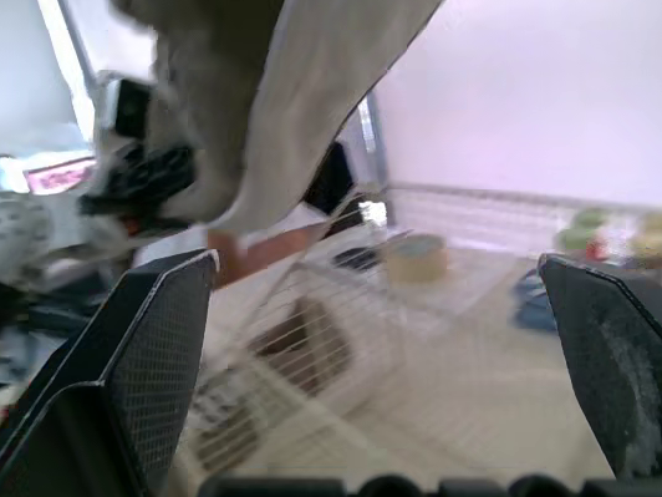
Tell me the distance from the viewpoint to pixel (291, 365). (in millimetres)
456 millimetres.

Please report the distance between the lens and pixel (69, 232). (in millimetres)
334 millimetres.

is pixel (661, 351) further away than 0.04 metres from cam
Yes.

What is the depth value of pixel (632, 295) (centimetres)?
7.1 centimetres.

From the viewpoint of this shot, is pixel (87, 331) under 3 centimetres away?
No.

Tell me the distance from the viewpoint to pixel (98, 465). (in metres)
0.065 metres.

